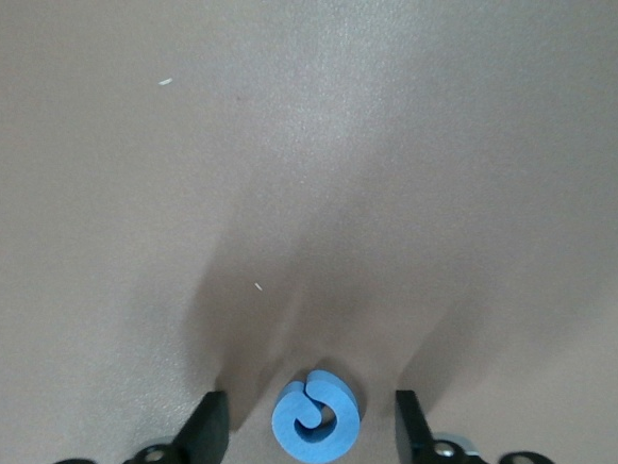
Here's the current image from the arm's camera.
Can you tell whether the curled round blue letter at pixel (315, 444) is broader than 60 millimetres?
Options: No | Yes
No
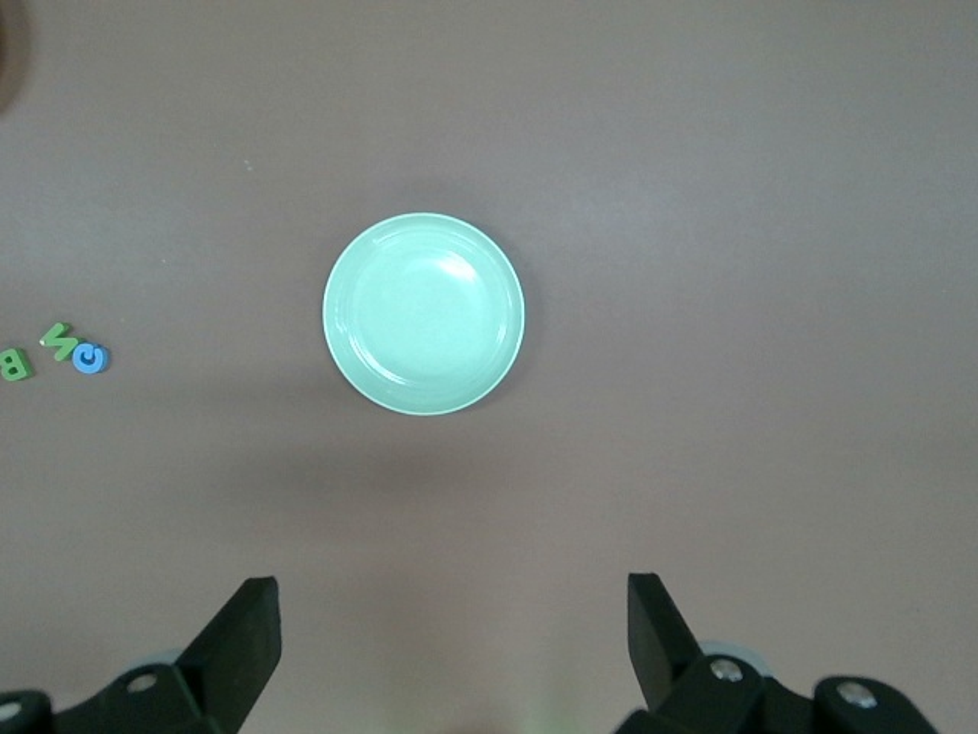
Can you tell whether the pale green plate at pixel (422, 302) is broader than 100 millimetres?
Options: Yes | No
Yes
